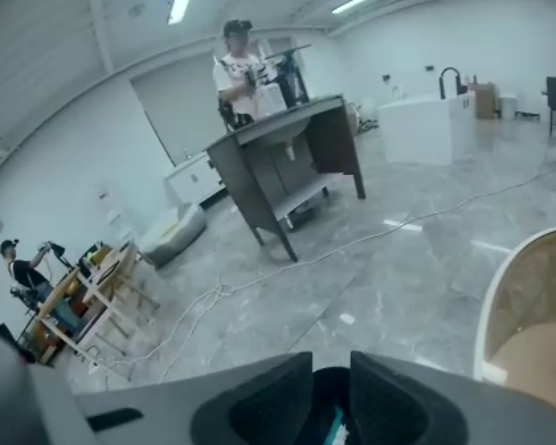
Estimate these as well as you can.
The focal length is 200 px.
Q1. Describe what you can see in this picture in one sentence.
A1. A tilted wide-angle view past dark gripper jaws shows a large white-walled room with a shiny grey floor, a person in a cap standing behind a dark table, another person near wooden furniture on the left, and a white counter with a dark faucet.

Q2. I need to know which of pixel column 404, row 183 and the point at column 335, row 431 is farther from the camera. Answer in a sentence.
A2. For pixel column 404, row 183 versus the point at column 335, row 431, the deeper object is pixel column 404, row 183.

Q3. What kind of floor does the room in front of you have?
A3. A shiny grey marble-look floor

